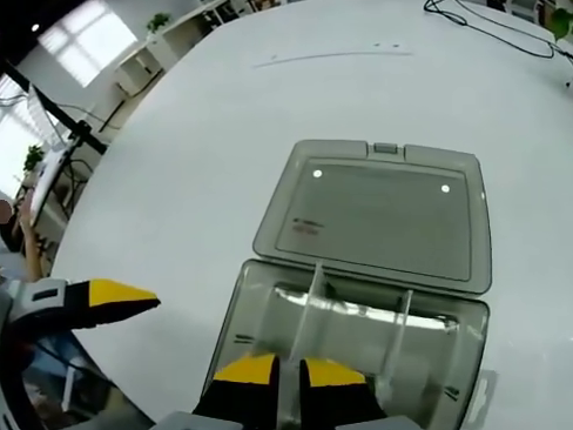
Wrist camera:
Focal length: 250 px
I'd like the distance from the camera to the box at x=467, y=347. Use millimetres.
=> I'd estimate 100 mm.
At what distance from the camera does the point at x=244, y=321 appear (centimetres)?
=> About 16.1 cm.
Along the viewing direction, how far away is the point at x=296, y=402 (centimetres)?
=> Maybe 14.1 cm.
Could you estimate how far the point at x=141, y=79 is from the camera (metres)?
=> Looks like 3.374 m.
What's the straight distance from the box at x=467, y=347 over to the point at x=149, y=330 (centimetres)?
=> roughly 28.6 cm
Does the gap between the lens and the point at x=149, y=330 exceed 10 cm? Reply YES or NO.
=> YES
